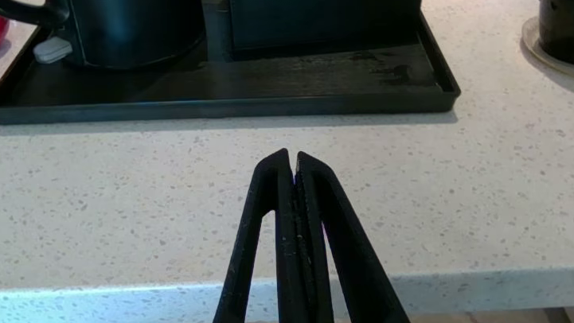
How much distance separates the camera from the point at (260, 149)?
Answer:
0.365m.
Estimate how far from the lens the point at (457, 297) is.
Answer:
0.289m.
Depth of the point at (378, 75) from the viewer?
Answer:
0.429m.
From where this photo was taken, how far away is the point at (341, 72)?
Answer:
0.435m.
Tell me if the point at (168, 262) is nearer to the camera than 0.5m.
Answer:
Yes.
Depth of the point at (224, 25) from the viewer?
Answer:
0.501m.
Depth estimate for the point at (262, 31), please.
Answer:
0.456m.
